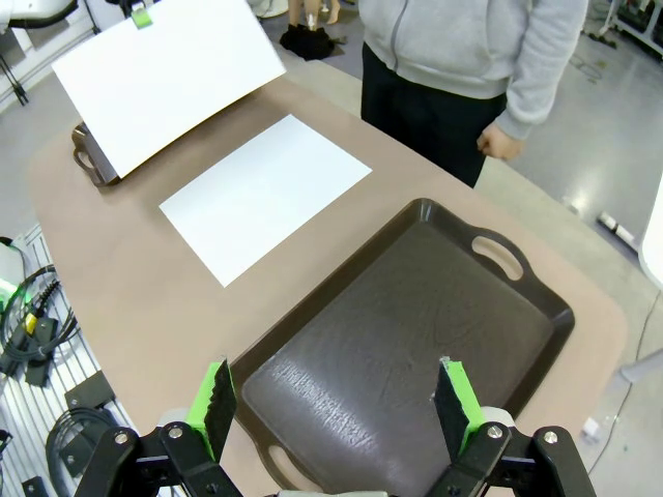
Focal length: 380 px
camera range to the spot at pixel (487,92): 65.3cm
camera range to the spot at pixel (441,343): 44.5cm
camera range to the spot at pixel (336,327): 46.3cm
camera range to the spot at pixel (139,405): 42.7cm
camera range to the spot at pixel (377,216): 55.0cm
